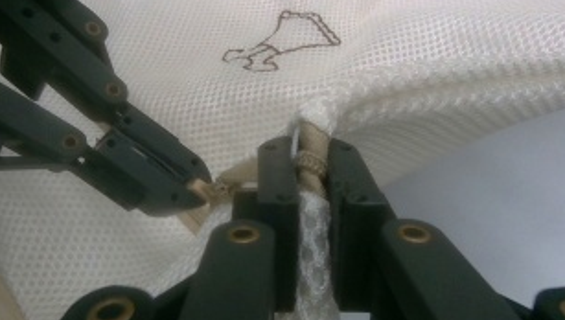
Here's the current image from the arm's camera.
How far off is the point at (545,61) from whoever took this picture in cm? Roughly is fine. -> 16 cm
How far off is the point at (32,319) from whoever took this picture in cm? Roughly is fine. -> 19 cm
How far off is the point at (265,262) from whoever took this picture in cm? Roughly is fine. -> 6 cm
